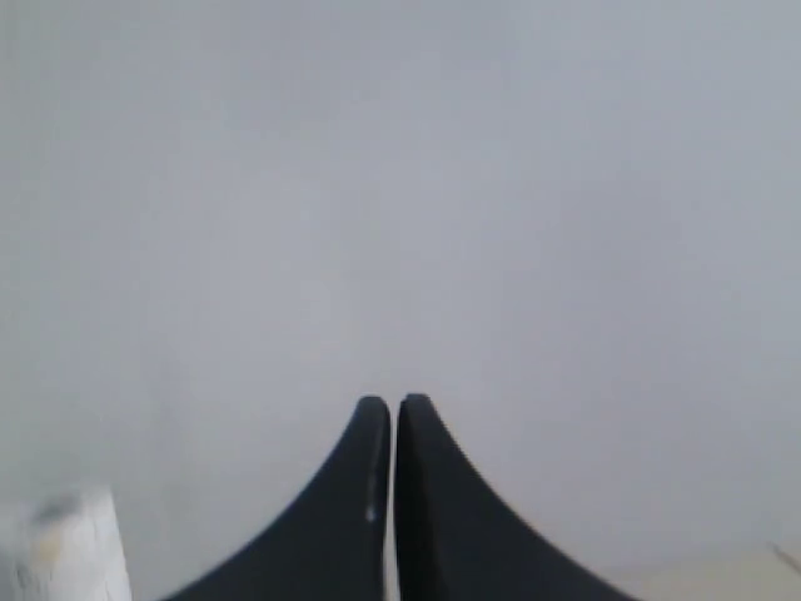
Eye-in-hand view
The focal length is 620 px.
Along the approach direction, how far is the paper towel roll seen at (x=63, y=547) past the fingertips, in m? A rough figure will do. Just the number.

0.18

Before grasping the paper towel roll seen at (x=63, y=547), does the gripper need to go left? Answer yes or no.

Yes

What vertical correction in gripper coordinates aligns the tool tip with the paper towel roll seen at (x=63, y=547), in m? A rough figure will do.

0.20 down

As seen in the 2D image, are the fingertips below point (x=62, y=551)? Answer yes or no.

No

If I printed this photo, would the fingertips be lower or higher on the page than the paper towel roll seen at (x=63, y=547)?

Higher

